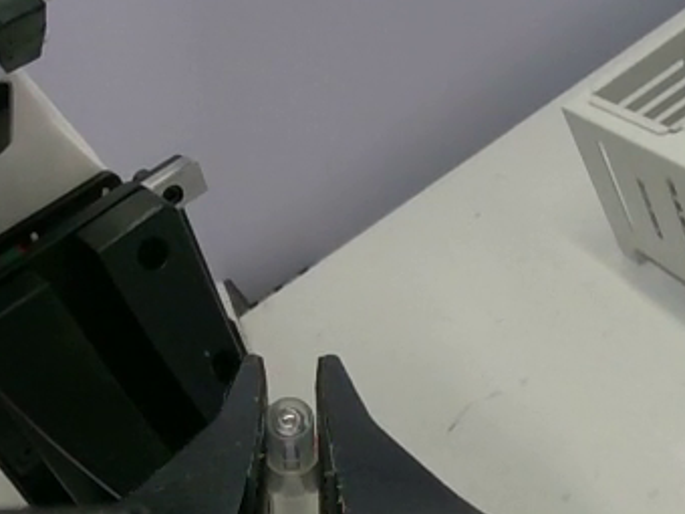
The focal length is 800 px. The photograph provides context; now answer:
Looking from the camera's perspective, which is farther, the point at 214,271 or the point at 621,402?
the point at 214,271

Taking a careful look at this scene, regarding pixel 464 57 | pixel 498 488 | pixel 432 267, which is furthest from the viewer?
pixel 464 57

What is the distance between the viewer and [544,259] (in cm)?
59.8

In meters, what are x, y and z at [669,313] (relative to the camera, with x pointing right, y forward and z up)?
(0.205, 0.506, -0.035)

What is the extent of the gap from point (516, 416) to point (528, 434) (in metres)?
0.017

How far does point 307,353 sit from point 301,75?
0.821 feet

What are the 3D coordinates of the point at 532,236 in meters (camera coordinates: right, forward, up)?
(0.147, 0.622, 0.016)

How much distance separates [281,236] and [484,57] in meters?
0.260

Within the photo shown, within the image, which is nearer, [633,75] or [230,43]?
[633,75]

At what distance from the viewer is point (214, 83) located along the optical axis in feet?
2.277

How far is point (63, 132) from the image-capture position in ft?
0.588

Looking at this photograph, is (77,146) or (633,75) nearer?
(77,146)

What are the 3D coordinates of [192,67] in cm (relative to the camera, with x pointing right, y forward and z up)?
(-13.0, 68.2, 16.4)

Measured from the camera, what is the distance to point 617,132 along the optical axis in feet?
1.466

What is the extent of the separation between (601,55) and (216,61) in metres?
0.384

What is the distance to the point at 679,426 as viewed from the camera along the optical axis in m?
0.447

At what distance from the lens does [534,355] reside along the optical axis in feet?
1.757

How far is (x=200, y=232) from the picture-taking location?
75.4 centimetres

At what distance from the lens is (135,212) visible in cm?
17.5

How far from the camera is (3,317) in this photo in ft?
0.520

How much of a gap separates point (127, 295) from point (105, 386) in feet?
0.067

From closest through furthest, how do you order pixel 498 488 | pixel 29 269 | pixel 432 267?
pixel 29 269 < pixel 498 488 < pixel 432 267

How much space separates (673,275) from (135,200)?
43.5cm
